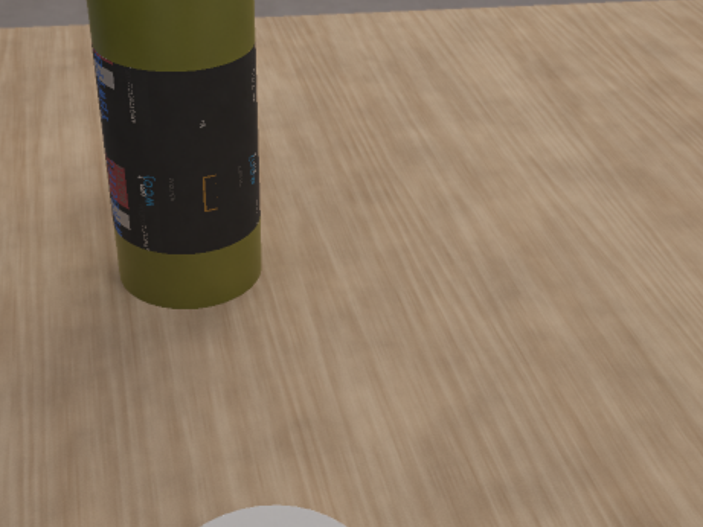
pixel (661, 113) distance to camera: 89.5 cm.
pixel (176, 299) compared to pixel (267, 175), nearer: Pixel (176, 299).
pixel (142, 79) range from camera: 56.7 cm.
